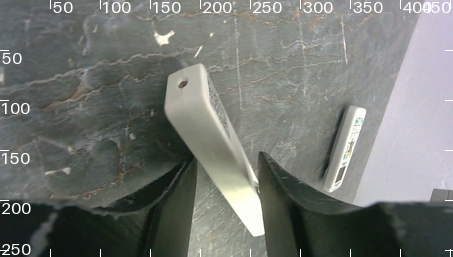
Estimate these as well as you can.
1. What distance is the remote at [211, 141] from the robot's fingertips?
about 3.5 cm
